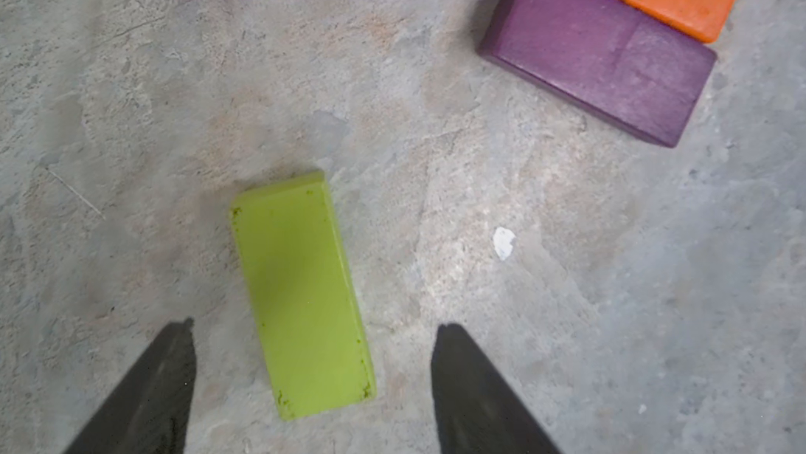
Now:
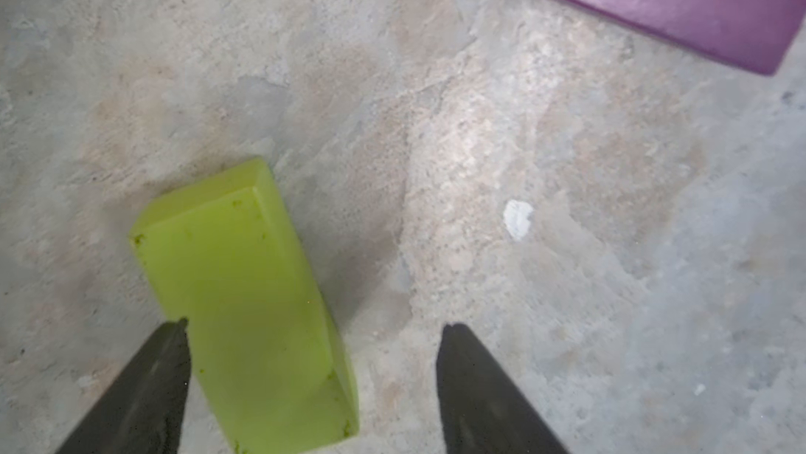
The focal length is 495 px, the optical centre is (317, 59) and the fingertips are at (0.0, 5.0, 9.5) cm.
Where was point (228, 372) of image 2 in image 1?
[281, 336]
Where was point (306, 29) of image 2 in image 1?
[364, 83]
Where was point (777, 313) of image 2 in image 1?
[698, 346]
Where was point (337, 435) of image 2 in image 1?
[359, 394]
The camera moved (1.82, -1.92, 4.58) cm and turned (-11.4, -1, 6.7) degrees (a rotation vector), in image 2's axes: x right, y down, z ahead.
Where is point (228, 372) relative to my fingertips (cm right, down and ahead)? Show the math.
Same point in image 1: (281, 336)
Lens distortion: small
Without the rotation = (281, 336) rotated by (11.4, 1, -6.7) degrees = (317, 220)
Parallax in y = 220 - 372 = -152 px
Pixels from centre = 220 - 59 = 161 px
Depth = (focal length * move down - pixels from centre * move ahead) / parallax = (495 * (-1.92) - 161 * 4.58) / (-152) = (-950.4 - 737.38) / (-152) = -1687.78 / (-152) = 11.1 cm
Right of the camera: about -2.0 cm
Down from the camera: about 6.5 cm
Offset = (right, down, depth) - fingertips = (-2.0, 6.5, 11.1) - (0.0, 5.0, 9.5) = (-2.0, 1.5, 1.6) cm
Between the fingers? no
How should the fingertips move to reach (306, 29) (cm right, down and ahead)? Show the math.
Same point in image 1: (364, 83)
Lens distortion: small
Without the rotation = (364, 83) rotated by (11.4, 1, -6.7) degrees = (370, -22)
Parallax in x = 370 - 306 = 64 px
Pixels from centre = 370 - 317 = 53 px
Depth = (focal length * move right - pixels from centre * move ahead) / parallax = (495 * 1.82 - 53 * 4.58) / 64 = (900.9 - 242.74) / 64 = 658.16 / 64 = 10.3 cm
Right of the camera = (x - centre x) * depth / focal length = (306 - 317) * 10.3 / 495 = -0.2 cm
Down from the camera = (y - centre y) * depth / focal length = (29 - 59) * 10.3 / 495 = -0.6 cm
Offset = (right, down, depth) - fingertips = (-0.2, -0.6, 10.3) - (0.0, 5.0, 9.5) = (-0.2, -5.6, 0.8) cm
Between the fingers? no
